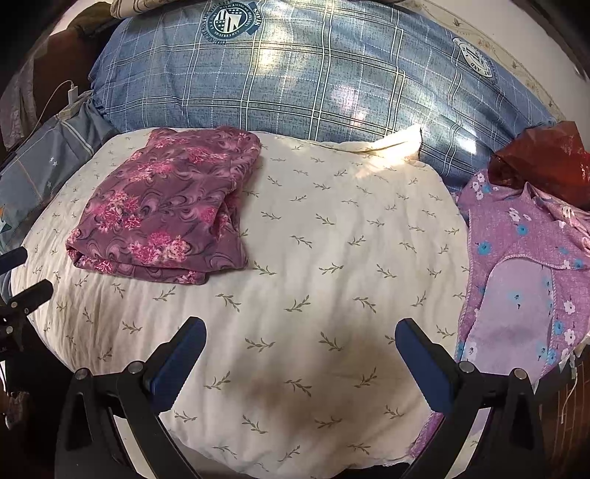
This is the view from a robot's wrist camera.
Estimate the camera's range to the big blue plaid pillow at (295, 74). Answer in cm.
approximately 36.7 centimetres

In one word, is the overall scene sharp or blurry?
Sharp

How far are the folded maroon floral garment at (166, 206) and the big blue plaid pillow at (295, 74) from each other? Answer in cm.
approximately 38.6 centimetres

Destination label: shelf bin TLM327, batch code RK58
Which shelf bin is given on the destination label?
TLM327

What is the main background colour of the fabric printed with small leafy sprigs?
Cream

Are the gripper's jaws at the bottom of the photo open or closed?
Open

